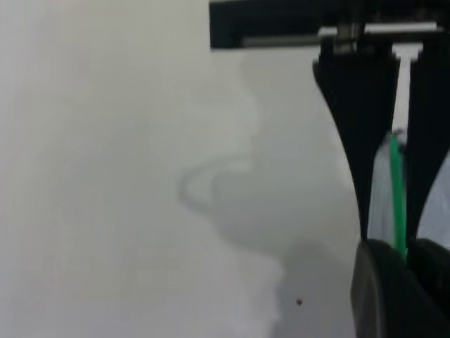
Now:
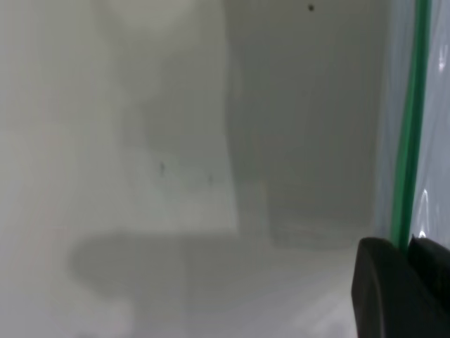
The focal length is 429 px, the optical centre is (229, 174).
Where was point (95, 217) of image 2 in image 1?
out of view
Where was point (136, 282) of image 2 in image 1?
out of view
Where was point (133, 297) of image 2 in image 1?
out of view
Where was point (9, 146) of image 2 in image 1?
out of view
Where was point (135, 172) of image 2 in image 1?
out of view
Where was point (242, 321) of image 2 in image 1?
out of view
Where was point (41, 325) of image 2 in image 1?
out of view
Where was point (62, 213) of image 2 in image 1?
out of view
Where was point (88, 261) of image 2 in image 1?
out of view
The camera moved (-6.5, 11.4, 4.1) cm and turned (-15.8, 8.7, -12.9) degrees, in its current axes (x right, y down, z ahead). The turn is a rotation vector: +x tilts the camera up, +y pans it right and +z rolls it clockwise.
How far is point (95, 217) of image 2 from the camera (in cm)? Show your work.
In image 1: out of view, so can't triangulate
Depth by eye ≈ 24.6 cm
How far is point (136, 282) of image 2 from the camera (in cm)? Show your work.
In image 1: out of view, so can't triangulate
Depth by eye ≈ 24.6 cm
